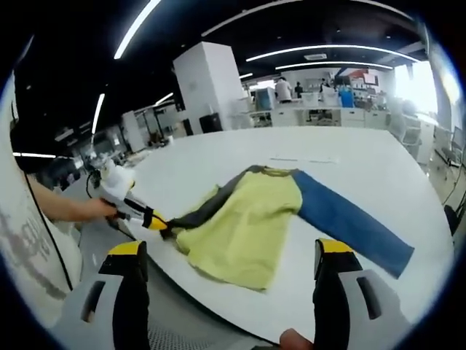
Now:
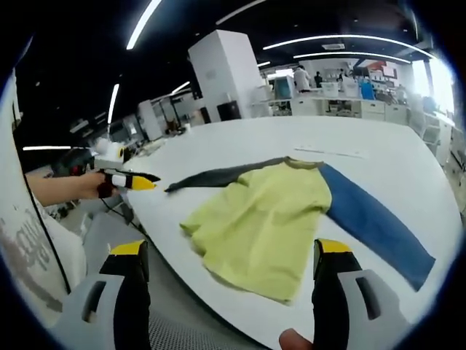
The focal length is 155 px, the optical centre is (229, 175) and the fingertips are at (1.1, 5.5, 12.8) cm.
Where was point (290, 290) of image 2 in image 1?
[265, 279]
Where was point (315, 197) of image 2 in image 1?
[287, 200]
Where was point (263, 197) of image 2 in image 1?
[239, 201]
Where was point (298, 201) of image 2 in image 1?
[271, 204]
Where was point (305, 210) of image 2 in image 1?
[277, 211]
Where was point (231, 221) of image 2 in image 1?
[211, 222]
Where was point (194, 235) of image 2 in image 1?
[178, 237]
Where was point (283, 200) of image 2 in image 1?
[257, 203]
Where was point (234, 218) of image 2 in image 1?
[214, 220]
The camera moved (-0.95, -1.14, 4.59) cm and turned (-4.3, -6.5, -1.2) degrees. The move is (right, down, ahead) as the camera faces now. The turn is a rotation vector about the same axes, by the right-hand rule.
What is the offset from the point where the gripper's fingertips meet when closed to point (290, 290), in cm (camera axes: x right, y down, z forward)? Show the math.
Match in image 1: (265, 279)
Lens distortion: too large to triangulate
Depth by eye ≈ 17.2 cm
Right of the camera ≈ 9.3 cm
Down from the camera ≈ 17.4 cm
Offset = (right, down, depth) - fingertips = (9.3, 17.4, 17.2) - (1.1, 5.5, 12.8) = (8.2, 11.9, 4.4) cm
Would the fingertips close on that exact spot? no
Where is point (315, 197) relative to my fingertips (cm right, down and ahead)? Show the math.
Match in image 1: (287, 200)
Lens distortion: too large to triangulate
Depth by eye ≈ 31.2 cm
Right of the camera ≈ 19.7 cm
Down from the camera ≈ 5.2 cm
Offset = (right, down, depth) - fingertips = (19.7, 5.2, 31.2) - (1.1, 5.5, 12.8) = (18.6, -0.3, 18.4) cm
Would the fingertips close on that exact spot? no
